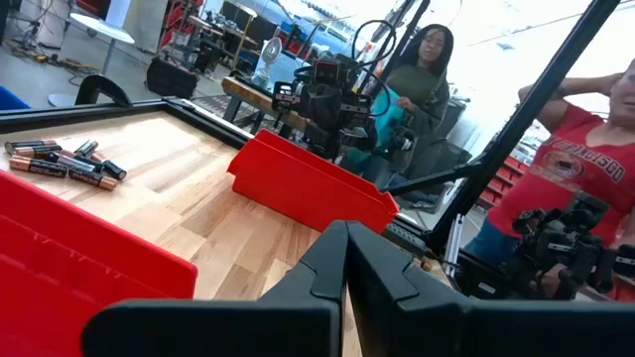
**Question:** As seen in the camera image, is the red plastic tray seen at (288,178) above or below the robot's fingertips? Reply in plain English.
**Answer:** In the camera image, the red plastic tray seen at (288,178) is above the robot's fingertips.

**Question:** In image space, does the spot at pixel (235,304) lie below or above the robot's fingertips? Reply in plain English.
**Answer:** The spot at pixel (235,304) appears below the robot's fingertips in the image.

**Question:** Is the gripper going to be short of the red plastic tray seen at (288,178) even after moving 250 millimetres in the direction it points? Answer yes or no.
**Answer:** Yes.

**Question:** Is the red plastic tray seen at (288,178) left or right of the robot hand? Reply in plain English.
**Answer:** Relative to my fingers, the red plastic tray seen at (288,178) is on my left.

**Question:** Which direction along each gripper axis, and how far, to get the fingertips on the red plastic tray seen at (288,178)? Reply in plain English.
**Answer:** In the end effector's own frame, reaching the red plastic tray seen at (288,178) takes a move of 65 millimetres to the left, 126 millimetres down and 415 millimetres forward.

